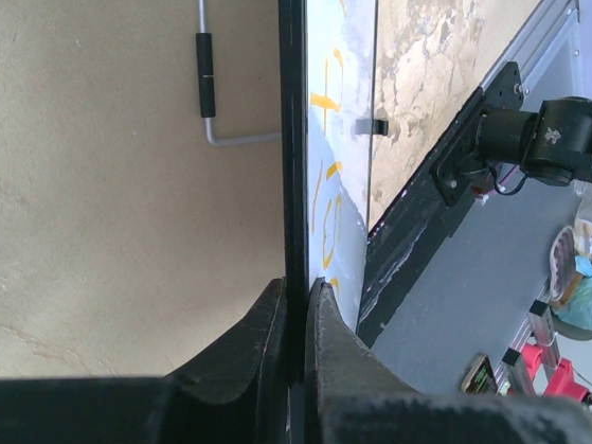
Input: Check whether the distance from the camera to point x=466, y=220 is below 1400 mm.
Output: yep
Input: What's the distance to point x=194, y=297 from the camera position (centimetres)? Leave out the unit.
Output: 34.8
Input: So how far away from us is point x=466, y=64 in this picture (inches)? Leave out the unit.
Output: 19.7
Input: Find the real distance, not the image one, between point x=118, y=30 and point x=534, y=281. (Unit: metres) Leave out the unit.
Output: 0.813
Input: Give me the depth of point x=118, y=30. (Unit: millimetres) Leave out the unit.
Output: 263
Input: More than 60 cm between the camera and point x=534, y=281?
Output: yep
